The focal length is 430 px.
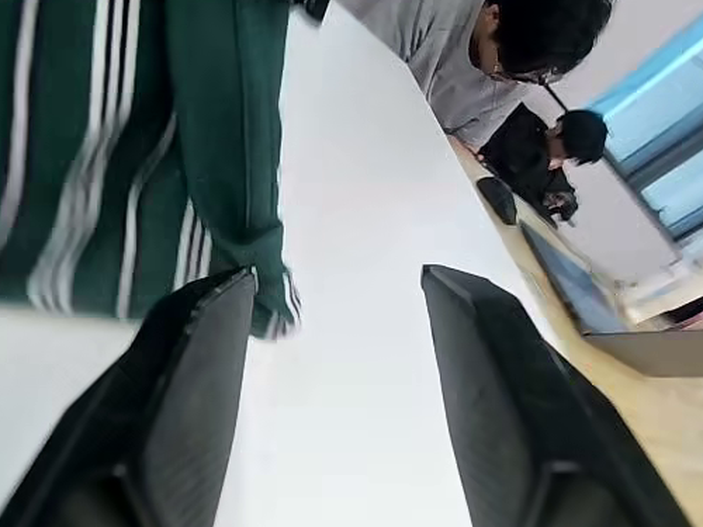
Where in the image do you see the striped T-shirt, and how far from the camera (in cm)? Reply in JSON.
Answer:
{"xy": [41, 96], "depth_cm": 11.2}

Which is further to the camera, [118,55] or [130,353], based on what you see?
[118,55]

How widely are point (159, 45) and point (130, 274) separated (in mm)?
73

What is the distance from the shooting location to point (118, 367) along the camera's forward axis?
0.197 ft

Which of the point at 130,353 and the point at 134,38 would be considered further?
the point at 134,38

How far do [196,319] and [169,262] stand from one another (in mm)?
88

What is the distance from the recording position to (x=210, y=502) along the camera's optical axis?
0.071 m

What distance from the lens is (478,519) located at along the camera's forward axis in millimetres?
70

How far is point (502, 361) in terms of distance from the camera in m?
0.064

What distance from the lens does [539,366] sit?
0.205 ft

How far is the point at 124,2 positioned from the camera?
11.4 centimetres

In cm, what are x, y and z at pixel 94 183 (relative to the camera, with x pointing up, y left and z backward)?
(2.5, 7.9, -12.7)

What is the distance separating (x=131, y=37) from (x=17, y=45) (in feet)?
0.092

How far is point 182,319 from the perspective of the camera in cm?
6.9

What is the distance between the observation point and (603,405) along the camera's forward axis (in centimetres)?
6.0

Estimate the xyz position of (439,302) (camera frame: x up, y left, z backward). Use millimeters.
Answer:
(-8, -19, -91)
